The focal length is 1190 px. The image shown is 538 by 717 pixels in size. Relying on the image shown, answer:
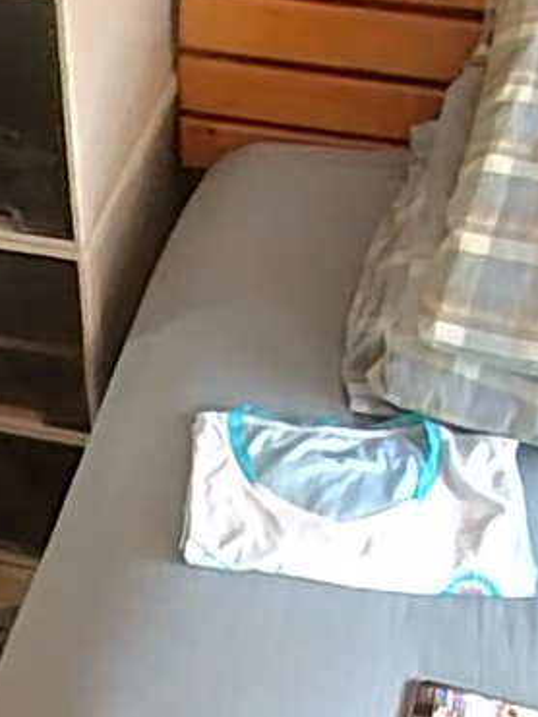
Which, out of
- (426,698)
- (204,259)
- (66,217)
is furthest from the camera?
(204,259)

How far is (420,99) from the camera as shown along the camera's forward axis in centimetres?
142.7

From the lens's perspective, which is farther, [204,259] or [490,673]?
[204,259]

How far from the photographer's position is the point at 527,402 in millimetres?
1074

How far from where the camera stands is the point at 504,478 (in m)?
1.09

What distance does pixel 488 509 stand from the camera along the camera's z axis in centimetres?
106.4

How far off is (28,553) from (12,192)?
569 mm

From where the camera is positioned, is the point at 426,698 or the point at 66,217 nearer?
the point at 426,698

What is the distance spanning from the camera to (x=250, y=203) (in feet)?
5.05

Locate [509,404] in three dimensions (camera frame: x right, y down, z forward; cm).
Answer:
(21.7, 4.3, 108.0)

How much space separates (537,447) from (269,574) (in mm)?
289

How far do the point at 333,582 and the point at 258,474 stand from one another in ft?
0.42

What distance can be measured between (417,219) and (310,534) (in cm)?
41.0

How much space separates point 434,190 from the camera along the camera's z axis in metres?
1.29

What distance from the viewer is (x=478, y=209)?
3.336 ft

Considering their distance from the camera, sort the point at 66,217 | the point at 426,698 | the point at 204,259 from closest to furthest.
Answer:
the point at 426,698 < the point at 66,217 < the point at 204,259

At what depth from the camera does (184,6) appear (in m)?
1.44

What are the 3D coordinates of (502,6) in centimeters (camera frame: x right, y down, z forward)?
(23.3, -35.2, 122.1)

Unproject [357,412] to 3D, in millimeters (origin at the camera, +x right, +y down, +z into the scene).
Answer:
(84, 53, 1147)

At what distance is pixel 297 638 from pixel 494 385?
11.47 inches

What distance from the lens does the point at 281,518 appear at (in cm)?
103.0

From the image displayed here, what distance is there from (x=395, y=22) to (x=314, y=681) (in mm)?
790
